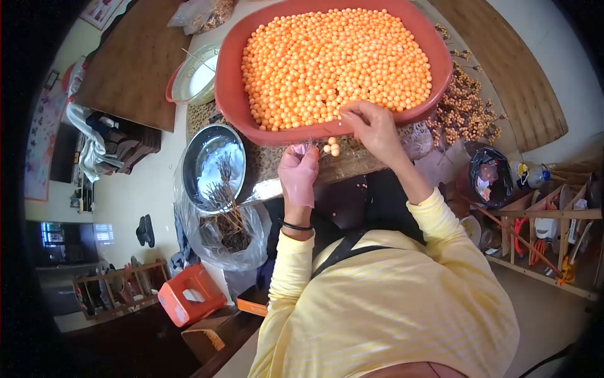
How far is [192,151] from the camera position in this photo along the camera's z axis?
1.340ft

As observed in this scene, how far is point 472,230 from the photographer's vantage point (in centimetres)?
63.0

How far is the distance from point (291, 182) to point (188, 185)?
0.305 meters

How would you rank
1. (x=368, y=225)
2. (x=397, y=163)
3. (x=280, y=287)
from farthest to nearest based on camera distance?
(x=368, y=225)
(x=280, y=287)
(x=397, y=163)

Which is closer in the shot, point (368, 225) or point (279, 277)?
point (279, 277)

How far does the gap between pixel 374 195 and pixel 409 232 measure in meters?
0.132

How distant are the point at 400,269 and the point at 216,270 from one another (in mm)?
1056

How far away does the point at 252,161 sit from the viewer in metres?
0.405

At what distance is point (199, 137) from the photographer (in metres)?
0.401

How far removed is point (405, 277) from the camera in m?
0.233

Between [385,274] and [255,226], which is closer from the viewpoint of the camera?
[385,274]

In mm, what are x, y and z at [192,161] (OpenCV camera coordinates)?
(-330, -72, 416)

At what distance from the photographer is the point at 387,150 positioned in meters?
0.282

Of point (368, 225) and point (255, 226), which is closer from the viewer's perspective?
point (368, 225)

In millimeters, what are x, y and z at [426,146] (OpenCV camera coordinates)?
(221, -90, 356)

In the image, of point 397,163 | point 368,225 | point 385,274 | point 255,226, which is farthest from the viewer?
point 255,226

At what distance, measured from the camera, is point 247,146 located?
40.9cm

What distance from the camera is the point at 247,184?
407 millimetres

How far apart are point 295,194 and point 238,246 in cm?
70.0

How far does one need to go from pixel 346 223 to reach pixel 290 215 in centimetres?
58.6

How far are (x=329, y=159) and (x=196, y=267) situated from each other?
108.0 centimetres

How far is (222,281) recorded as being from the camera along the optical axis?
36.37 inches

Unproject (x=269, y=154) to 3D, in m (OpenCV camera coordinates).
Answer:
(-0.112, -0.075, 0.404)
